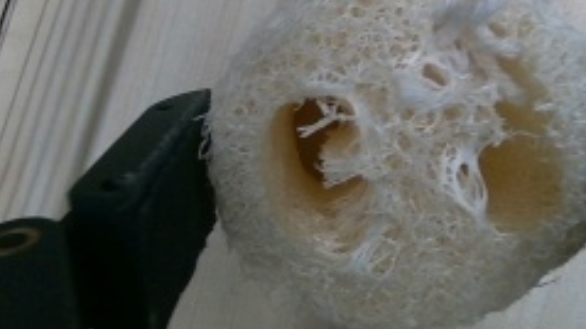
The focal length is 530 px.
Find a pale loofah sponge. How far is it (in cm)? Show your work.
Location: (415, 138)
Endpoints: (251, 266), (560, 19)
Apparent size = √((560 − 251)² + (266 − 19)²) = 396 px
True size ≈ 5.5 cm
Distance = focal length × true size / apparent size = 530 × 5.5 / 396 = 7.4 cm
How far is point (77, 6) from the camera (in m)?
0.158
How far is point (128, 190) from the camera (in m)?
0.065
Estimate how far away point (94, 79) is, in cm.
15.8
